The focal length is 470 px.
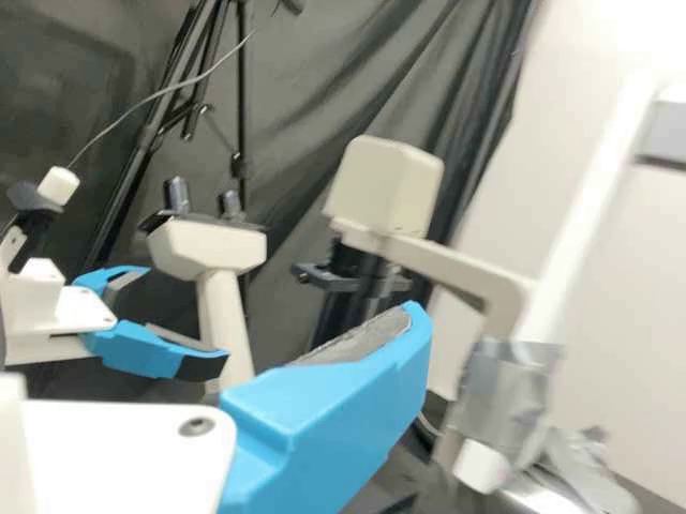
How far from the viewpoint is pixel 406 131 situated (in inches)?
43.37

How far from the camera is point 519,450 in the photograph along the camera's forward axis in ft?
0.917

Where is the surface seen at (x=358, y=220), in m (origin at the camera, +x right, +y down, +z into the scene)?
(0.009, -0.029, 0.371)

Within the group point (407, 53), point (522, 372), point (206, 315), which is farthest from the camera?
point (407, 53)

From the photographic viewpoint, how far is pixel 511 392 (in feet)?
0.915

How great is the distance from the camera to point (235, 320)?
521 millimetres

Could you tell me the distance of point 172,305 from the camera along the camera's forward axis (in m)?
1.033

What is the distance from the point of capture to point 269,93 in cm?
85.5

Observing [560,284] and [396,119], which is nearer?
[560,284]

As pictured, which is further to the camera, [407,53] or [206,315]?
[407,53]

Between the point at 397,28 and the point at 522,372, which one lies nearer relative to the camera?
the point at 522,372

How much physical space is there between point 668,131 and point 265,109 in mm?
696

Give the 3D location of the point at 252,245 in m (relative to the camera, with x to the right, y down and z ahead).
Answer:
(-0.114, -0.013, 0.562)

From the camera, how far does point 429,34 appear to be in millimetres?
1011

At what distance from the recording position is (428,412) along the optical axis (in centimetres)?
96.9

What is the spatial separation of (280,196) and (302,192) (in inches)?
2.18

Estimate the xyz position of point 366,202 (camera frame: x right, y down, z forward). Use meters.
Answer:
(0.015, -0.042, 0.366)

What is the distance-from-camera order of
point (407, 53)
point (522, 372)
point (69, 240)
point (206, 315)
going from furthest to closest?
1. point (407, 53)
2. point (69, 240)
3. point (206, 315)
4. point (522, 372)

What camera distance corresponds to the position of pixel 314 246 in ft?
3.713

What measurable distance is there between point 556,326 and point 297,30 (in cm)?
74.1

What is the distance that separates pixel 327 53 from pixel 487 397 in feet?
2.558

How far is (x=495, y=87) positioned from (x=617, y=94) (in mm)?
249

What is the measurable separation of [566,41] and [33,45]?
1.032 m
